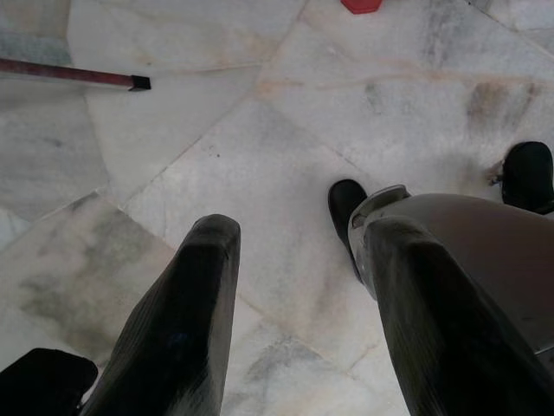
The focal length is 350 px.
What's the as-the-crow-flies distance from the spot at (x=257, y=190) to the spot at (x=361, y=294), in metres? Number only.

0.267

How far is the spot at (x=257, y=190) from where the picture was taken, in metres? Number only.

0.642

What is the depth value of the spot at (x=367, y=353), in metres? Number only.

0.649

